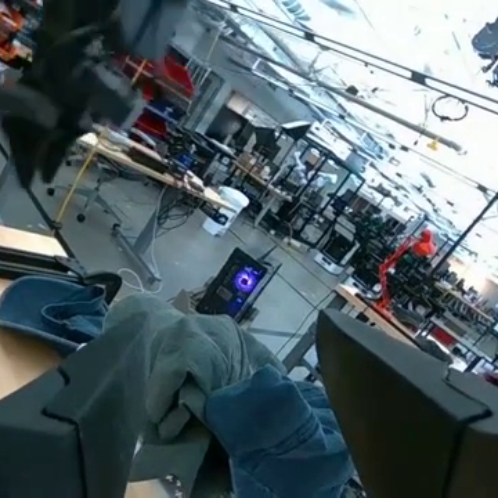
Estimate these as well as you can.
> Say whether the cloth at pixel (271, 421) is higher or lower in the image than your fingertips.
Lower
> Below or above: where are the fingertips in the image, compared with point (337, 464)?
Above
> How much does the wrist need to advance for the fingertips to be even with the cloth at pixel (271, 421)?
0.195 metres
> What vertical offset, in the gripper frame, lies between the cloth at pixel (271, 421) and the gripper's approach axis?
Down: 0.202 metres
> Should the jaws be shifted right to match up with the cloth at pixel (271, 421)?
Yes
